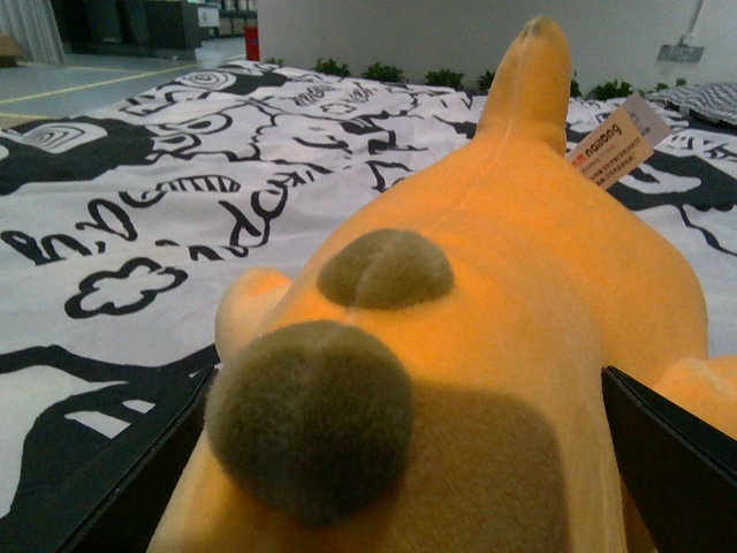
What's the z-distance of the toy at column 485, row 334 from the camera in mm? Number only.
76
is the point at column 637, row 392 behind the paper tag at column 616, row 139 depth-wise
No
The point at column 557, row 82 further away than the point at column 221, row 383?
Yes
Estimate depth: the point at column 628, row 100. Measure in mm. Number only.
178
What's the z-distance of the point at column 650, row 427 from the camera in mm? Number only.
83
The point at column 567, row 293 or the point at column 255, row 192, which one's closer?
point at column 567, row 293
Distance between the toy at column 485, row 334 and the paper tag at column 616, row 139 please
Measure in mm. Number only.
152
